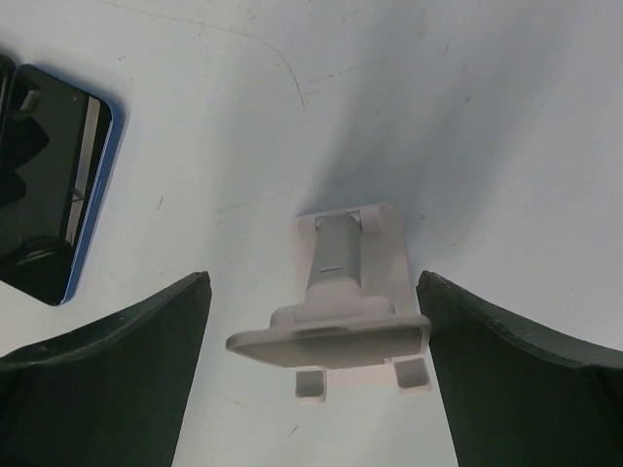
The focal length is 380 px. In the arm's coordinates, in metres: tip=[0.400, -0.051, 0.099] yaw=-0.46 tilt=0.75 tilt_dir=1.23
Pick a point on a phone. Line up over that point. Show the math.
Phone: at (61, 130)
Where the gripper would land: (312, 279)
Error right in the image ≈ -0.162 m
Error up in the image ≈ 0.070 m
Image right, in the arm's axes = (cos(yaw), sin(yaw)) = (cos(-0.46), sin(-0.46)) = (0.896, -0.444)
Image up, in the arm's axes = (-sin(yaw), cos(yaw)) = (0.444, 0.896)
Move = error right × image right + error up × image up = -0.162 × (0.896, -0.444) + 0.070 × (0.444, 0.896) = (-0.114, 0.135) m
Target = tip + move = (0.400, -0.051) + (-0.114, 0.135) = (0.286, 0.084) m
Distance to move = √((-0.114)² + 0.135²) = 0.177 m
Lined up already (within 0.02 m)? 0.177 ≥ 0.02, so no
